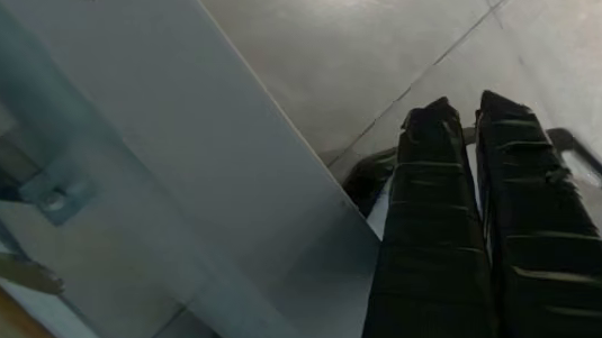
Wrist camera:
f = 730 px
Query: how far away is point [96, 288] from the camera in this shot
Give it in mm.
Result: about 887 millimetres
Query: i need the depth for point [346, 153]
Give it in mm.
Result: about 1013 millimetres
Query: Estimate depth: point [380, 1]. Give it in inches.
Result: about 39.5 inches
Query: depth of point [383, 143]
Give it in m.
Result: about 1.043 metres
